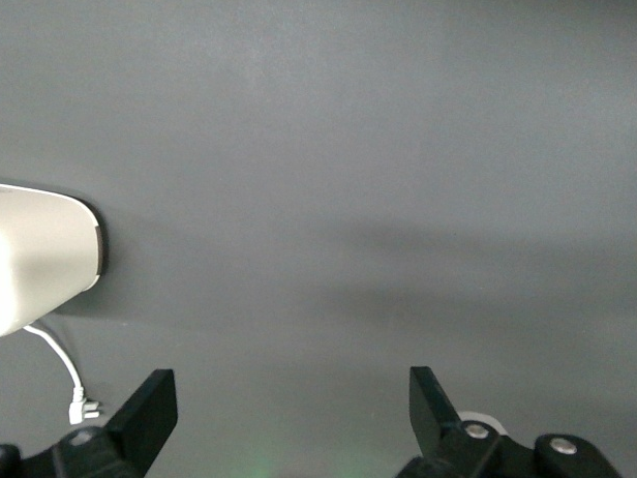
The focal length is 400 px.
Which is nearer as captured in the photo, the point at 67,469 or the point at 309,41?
the point at 67,469

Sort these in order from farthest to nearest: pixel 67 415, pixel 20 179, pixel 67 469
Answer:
1. pixel 67 415
2. pixel 20 179
3. pixel 67 469

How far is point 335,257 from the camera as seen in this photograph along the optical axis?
1.749 ft

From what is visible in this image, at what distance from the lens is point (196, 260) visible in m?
0.546

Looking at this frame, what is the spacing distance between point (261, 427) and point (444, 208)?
429 mm

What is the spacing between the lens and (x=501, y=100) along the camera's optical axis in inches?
18.41

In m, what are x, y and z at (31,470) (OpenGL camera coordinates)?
(-0.073, -0.059, -0.102)

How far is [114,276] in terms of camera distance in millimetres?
559

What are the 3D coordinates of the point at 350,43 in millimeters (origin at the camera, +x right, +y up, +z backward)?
(36, 224, -461)

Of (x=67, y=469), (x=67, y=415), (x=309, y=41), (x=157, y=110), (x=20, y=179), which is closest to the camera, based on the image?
(x=67, y=469)

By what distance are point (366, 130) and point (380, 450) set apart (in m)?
0.480

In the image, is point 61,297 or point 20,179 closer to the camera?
point 61,297

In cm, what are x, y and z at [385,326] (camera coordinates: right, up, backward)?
(9.3, -12.2, -55.7)

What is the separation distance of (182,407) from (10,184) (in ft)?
1.302

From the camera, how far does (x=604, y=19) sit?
1.439 ft

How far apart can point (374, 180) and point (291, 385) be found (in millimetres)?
324

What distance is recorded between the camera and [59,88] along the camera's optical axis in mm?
493

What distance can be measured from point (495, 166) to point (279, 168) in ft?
0.873

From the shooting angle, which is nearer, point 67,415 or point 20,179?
point 20,179

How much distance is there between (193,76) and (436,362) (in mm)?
497

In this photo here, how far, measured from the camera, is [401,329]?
1.827 ft

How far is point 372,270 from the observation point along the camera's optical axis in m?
0.535

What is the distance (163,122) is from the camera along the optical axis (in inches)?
19.57
